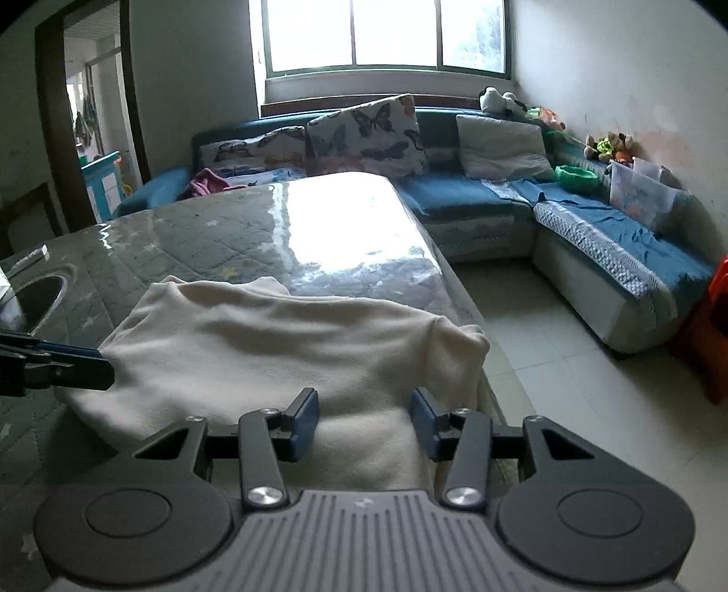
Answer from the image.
Q1. Estimate the distance that separates the blue corner sofa near x=477, y=201 and the surface at x=407, y=170. Report lengths in feet.
A1. 1.7

Q2. How far into the scene is the blue corner sofa near x=477, y=201, counting from the camera? Report lengths in feet.
A2. 4.6

Q3. Distance between the surface at x=371, y=444 and the garment near x=273, y=337 please
Report lengths in feet.
A3. 0.3

Q4. Where along the depth axis is the garment near x=273, y=337, counting from the camera? Report lengths in feet.
A4. 0.6

Q5. Range to the surface at x=550, y=95? Report lengths in feet.
A5. 6.0

Q6. Quick one: how much further out is the surface at x=101, y=206 than the surface at x=371, y=444? Report lengths in feet.
A6. 6.9

Q7. Tell me: the surface at x=407, y=170 or the surface at x=227, y=387, which is nearer the camera?
A7. surface at x=227, y=387

Q8. For this photo, is the surface at x=546, y=82 or the surface at x=192, y=79 closer to the camera?
A8. surface at x=192, y=79

